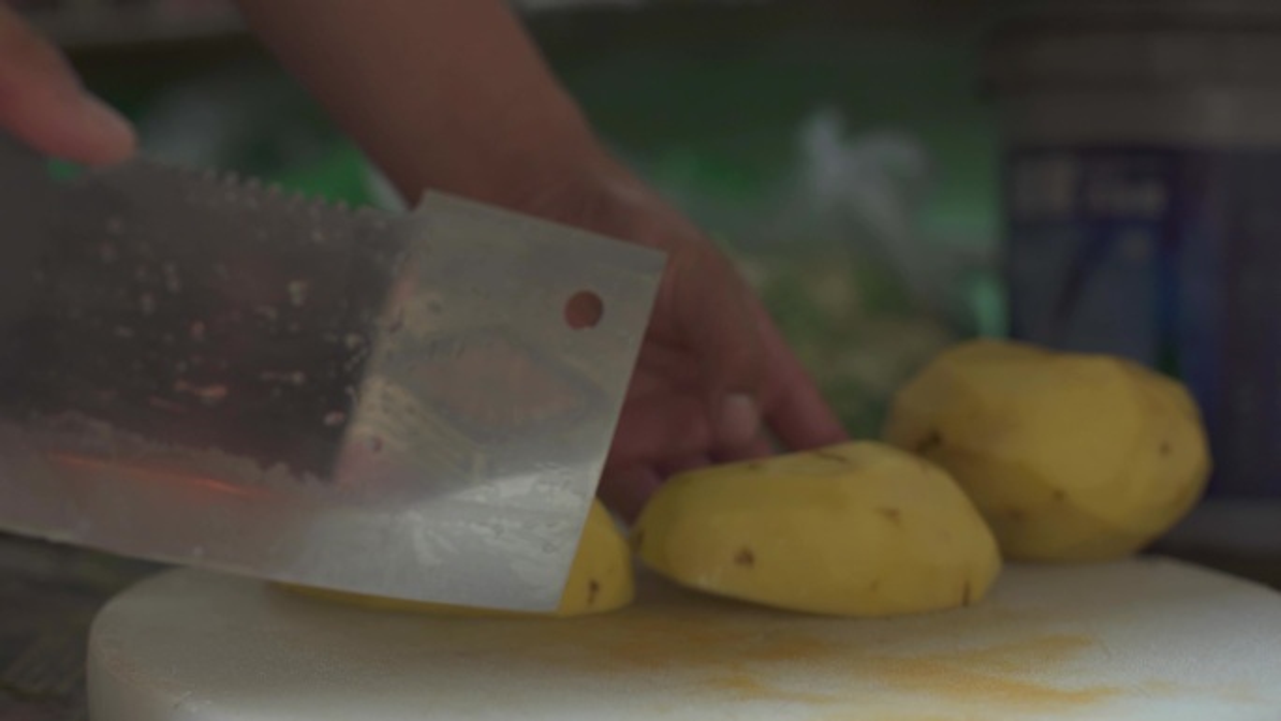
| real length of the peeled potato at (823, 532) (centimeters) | 9.0 |
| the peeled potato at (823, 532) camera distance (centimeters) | 62.4 |
